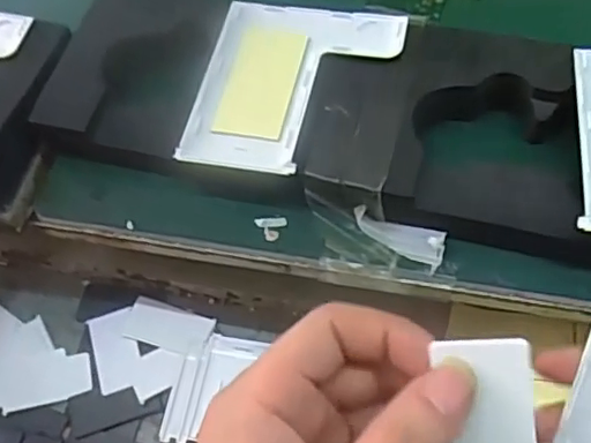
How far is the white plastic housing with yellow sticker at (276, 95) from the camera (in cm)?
39.0
